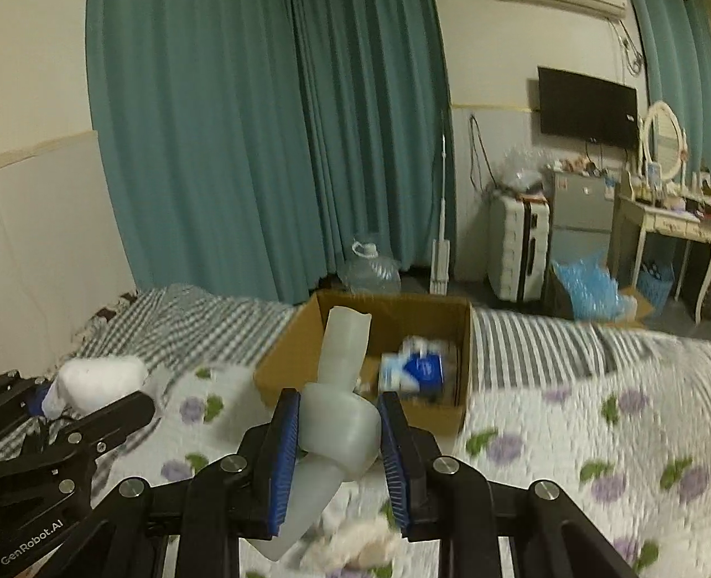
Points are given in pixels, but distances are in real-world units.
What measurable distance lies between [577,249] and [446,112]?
1119 millimetres

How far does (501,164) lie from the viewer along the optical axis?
1.872 metres

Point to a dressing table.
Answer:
(671, 228)

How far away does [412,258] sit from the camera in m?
2.358

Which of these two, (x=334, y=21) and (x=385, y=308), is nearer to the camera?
(x=385, y=308)

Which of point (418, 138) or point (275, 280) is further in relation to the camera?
point (418, 138)

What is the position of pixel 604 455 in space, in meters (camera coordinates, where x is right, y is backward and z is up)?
(0.304, -0.292, -0.191)

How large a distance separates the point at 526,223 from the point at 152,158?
5.555 feet

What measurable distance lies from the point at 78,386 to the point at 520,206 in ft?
5.980

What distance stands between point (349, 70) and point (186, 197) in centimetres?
147.6

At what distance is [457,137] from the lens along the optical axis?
1902 mm

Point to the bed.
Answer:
(616, 466)

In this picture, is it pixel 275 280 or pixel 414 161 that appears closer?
pixel 275 280

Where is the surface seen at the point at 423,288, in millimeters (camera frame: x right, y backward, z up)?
(441, -2204, 4)

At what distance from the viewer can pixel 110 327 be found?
0.653 m

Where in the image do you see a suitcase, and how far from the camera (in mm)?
(517, 244), 1671 mm

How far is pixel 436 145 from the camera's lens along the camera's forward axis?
2016 mm

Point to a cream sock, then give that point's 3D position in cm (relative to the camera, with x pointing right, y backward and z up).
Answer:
[356,546], at (0.4, -23.9, -22.7)

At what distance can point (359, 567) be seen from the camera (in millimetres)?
248

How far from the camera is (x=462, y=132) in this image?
6.152 feet

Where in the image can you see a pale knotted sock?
(337, 422)

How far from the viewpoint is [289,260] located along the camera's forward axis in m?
1.883

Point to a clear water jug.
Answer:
[373,272]
